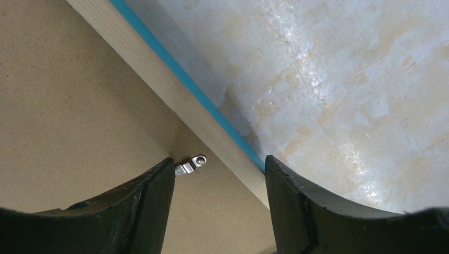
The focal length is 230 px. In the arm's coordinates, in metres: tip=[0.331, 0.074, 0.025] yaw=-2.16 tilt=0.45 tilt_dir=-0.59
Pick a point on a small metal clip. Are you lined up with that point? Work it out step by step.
Small metal clip: pixel (186, 168)
Where the gripper would land: (218, 155)
Offset right in the image ~ -0.022 m
Offset up in the image ~ -0.007 m
Image right, in the arm's axes = (cos(yaw), sin(yaw)) = (cos(-2.16), sin(-2.16)) = (-0.556, -0.831)
Image up, in the arm's axes = (-sin(yaw), cos(yaw)) = (0.831, -0.556)
Move = offset right * image right + offset up * image up = -0.022 * (-0.556, -0.831) + (-0.007) * (0.831, -0.556) = (0.006, 0.022) m
New position = tip + move = (0.331, 0.074) + (0.006, 0.022) = (0.337, 0.096) m
Length of the move = sqrt(0.006**2 + 0.022**2) = 0.023 m
Lined up (within 0.02 m)? 0.023 >= 0.02, so no
